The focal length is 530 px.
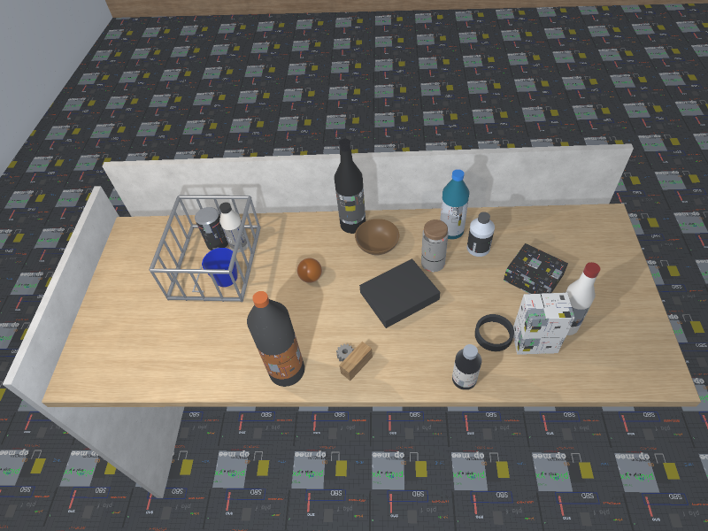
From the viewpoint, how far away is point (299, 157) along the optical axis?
1566 millimetres

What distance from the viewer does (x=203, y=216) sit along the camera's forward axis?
1450mm

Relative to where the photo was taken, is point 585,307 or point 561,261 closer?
point 585,307

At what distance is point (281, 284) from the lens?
56.79 inches

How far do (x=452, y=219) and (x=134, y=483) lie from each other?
152.2cm

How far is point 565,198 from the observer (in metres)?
1.656

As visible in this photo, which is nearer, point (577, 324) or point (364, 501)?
point (577, 324)

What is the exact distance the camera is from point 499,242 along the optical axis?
1.479m

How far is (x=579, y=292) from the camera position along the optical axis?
117.1 cm

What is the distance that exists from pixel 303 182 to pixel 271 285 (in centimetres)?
36.9

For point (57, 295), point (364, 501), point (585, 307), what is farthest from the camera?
point (364, 501)

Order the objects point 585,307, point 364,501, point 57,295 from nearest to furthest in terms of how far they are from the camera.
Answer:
point 585,307
point 57,295
point 364,501

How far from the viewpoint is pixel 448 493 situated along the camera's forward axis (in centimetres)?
187.4

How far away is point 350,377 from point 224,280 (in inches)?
17.27

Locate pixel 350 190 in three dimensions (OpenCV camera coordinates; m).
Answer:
(-0.010, -0.197, 1.402)

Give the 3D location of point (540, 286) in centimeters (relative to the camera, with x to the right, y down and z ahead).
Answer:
(46.4, 5.2, 132.4)

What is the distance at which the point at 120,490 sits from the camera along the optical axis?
1.957 meters

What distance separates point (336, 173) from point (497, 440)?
1211mm

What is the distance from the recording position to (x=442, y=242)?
133.5 cm

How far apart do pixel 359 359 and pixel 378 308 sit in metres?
0.153

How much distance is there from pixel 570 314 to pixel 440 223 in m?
0.381

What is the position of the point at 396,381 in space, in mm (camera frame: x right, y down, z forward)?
(98, 273, 1246)

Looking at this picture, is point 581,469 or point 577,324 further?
point 581,469
